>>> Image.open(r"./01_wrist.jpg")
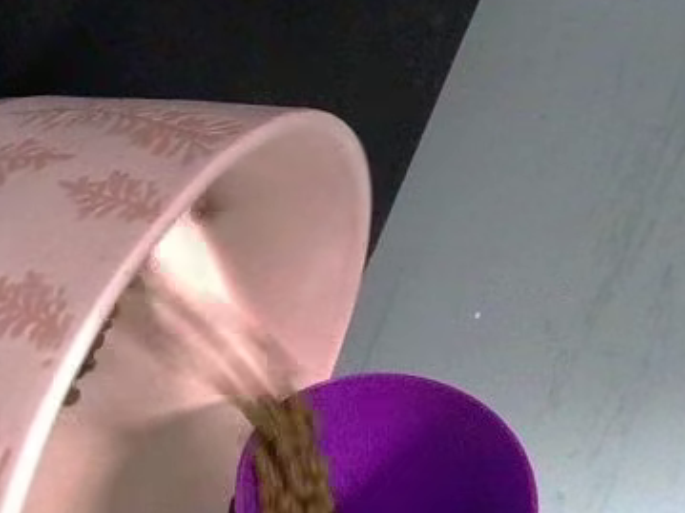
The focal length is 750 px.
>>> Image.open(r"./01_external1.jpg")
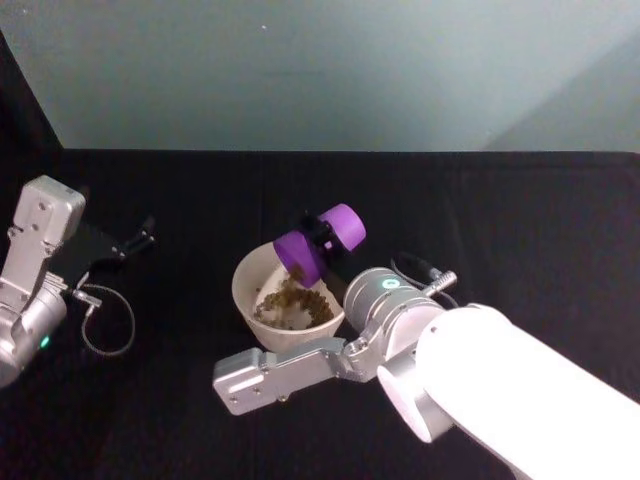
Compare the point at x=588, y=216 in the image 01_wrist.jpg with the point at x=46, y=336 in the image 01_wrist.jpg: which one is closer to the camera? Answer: the point at x=46, y=336 in the image 01_wrist.jpg
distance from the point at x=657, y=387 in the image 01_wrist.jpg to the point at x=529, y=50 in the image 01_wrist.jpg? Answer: 36.0 centimeters
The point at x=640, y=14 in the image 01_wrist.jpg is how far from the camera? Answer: 75.6 centimeters
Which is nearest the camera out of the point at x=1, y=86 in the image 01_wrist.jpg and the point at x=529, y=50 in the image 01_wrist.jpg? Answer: the point at x=1, y=86 in the image 01_wrist.jpg
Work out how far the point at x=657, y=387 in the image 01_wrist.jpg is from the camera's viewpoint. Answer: 70.9 centimeters
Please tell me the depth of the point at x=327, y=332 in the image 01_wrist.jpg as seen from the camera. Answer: 22.9 centimeters
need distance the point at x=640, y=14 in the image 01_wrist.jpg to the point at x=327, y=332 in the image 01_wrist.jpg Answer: 66.5 centimeters
